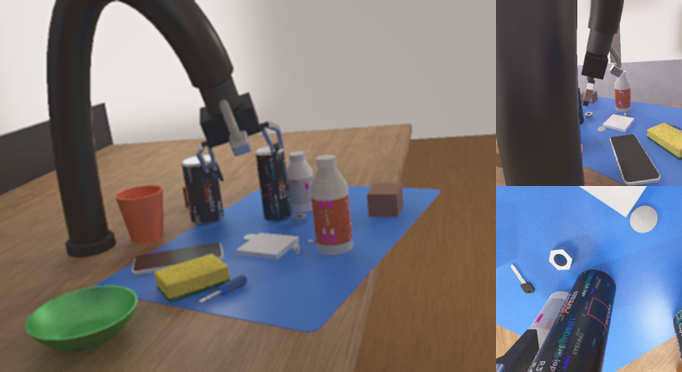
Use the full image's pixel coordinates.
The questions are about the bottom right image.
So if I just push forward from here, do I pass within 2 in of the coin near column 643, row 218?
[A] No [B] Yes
[A]
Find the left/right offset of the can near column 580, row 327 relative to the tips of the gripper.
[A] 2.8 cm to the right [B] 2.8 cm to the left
[B]
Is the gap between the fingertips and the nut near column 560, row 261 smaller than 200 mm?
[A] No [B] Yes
[B]
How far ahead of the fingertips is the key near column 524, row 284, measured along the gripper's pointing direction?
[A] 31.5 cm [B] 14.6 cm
[B]
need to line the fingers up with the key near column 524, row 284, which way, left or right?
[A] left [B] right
[A]
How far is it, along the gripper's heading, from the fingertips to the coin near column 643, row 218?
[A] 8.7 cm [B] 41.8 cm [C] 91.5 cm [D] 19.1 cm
[A]
